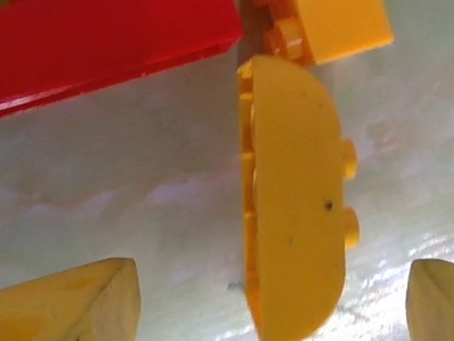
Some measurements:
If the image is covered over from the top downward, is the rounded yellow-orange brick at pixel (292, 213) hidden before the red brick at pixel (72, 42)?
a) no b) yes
a
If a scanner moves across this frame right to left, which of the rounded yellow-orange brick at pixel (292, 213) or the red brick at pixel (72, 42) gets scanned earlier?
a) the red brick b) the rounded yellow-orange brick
b
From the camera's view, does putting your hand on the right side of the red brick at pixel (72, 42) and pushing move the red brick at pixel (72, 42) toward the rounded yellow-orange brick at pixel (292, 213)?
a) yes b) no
b
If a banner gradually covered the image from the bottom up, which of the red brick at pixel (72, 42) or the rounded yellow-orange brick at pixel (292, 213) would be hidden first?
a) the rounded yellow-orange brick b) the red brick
a
